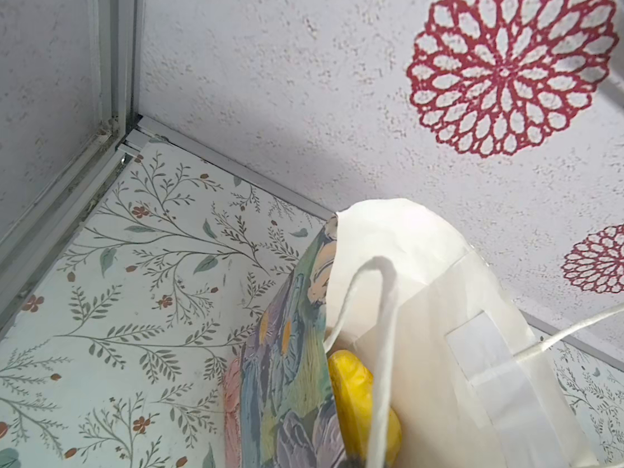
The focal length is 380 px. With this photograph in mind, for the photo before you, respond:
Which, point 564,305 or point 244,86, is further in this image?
point 564,305

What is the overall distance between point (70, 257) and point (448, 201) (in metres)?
0.462

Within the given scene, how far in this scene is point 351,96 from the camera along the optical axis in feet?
1.531

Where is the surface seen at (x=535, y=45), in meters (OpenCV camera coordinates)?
(0.232, -0.182, 0.376)

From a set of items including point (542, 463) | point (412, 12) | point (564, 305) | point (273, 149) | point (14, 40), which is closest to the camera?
point (542, 463)

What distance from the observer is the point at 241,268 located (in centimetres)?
46.9

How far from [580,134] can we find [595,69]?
7.4 cm

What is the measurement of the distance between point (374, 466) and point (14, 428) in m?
0.357

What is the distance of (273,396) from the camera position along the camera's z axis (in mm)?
222

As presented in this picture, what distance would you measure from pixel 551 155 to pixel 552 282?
264 mm

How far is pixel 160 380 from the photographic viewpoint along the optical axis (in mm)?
374

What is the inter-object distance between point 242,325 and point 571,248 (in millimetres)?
508

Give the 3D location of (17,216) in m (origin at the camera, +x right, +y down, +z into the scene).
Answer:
(-0.308, -0.014, 0.450)

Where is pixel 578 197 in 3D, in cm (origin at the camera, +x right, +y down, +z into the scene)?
(37.2, -4.8, 48.3)

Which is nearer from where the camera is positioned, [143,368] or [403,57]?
[143,368]

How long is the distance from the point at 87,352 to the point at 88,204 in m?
0.162

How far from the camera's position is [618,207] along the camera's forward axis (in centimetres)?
47.8

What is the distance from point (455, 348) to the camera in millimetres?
244

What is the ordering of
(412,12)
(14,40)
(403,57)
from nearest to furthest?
(14,40)
(412,12)
(403,57)

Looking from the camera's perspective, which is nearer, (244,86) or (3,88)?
(3,88)

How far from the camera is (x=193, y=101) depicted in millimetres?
529

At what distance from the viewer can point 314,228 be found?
21.48 inches

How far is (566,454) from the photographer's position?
188 millimetres
